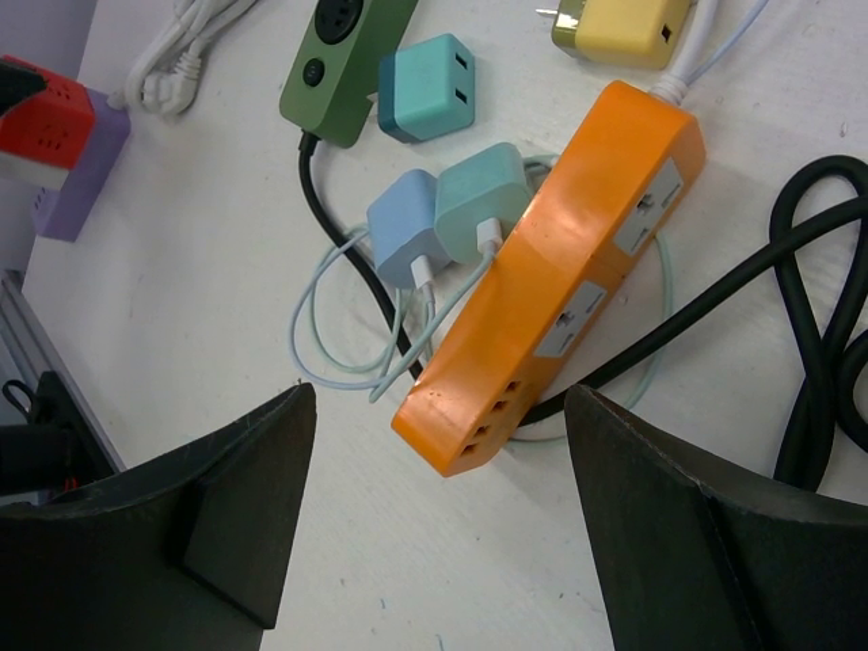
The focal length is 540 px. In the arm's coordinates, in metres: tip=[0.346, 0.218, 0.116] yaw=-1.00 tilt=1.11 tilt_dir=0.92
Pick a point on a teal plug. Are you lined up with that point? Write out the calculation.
Teal plug: pixel (483, 189)
Spot straight below the gripper: (578, 398)
Gap right in the image ≈ -0.016 m
Gap up in the image ≈ 0.082 m
Image right, in the arm's axes = (cos(yaw), sin(yaw)) = (cos(-1.00), sin(-1.00)) = (0.540, -0.841)
Image up, in the arm's axes = (-sin(yaw), cos(yaw)) = (0.841, 0.540)
Move = gap right * image right + gap up * image up = -0.016 * (0.540, -0.841) + 0.082 * (0.841, 0.540) = (0.060, 0.058) m
Target = tip + move = (0.346, 0.218) + (0.060, 0.058) = (0.406, 0.276) m
Distance to move = sqrt(0.060^2 + 0.058^2) = 0.083 m
Lined up (within 0.02 m)? 0.083 >= 0.02, so no
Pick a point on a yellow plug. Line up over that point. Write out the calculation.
Yellow plug: pixel (616, 33)
Spot straight below the gripper: (578, 398)
Gap right in the image ≈ 0.033 m
Gap up in the image ≈ 0.139 m
Image right, in the arm's axes = (cos(yaw), sin(yaw)) = (cos(-1.00), sin(-1.00)) = (0.540, -0.841)
Image up, in the arm's axes = (-sin(yaw), cos(yaw)) = (0.841, 0.540)
Move = gap right * image right + gap up * image up = 0.033 * (0.540, -0.841) + 0.139 * (0.841, 0.540) = (0.135, 0.047) m
Target = tip + move = (0.346, 0.218) + (0.135, 0.047) = (0.481, 0.265) m
Distance to move = sqrt(0.135^2 + 0.047^2) = 0.143 m
Lined up to begin with (within 0.02 m)? 0.143 >= 0.02, so no
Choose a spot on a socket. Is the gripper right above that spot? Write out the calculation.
Socket: pixel (330, 87)
Spot straight below the gripper: (578, 398)
Gap right in the image ≈ -0.117 m
Gap up in the image ≈ 0.167 m
Image right, in the arm's axes = (cos(yaw), sin(yaw)) = (cos(-1.00), sin(-1.00)) = (0.540, -0.841)
Image up, in the arm's axes = (-sin(yaw), cos(yaw)) = (0.841, 0.540)
Move = gap right * image right + gap up * image up = -0.117 * (0.540, -0.841) + 0.167 * (0.841, 0.540) = (0.077, 0.189) m
Target = tip + move = (0.346, 0.218) + (0.077, 0.189) = (0.423, 0.407) m
Distance to move = sqrt(0.077^2 + 0.189^2) = 0.204 m
Lined up (within 0.02 m)? 0.204 >= 0.02, so no
